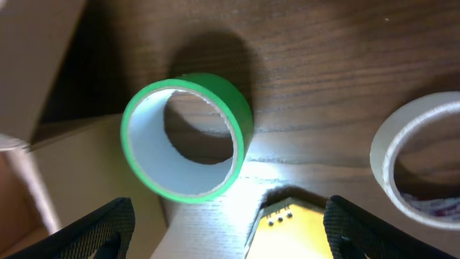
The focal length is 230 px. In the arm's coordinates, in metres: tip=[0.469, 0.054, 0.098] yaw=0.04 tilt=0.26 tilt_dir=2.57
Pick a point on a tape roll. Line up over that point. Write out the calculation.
Tape roll: pixel (190, 182)
Where the gripper would land: (251, 147)
Gap right in the image ≈ -0.047 m
Gap up in the image ≈ -0.032 m
Image right, in the arm's axes = (cos(yaw), sin(yaw)) = (cos(0.04), sin(0.04)) = (0.999, 0.040)
Image up, in the arm's axes = (-sin(yaw), cos(yaw)) = (-0.040, 0.999)
Move = gap right × image right + gap up × image up = -0.047 × (0.999, 0.040) + (-0.032) × (-0.040, 0.999) = (-0.046, -0.034) m
New position = tip + move = (0.469, 0.054) + (-0.046, -0.034) = (0.423, 0.020) m
Length of the move = √((-0.046)² + (-0.034)²) = 0.057 m
Lined up before the move (within 0.02 m)? 0.057 ≥ 0.02, so no
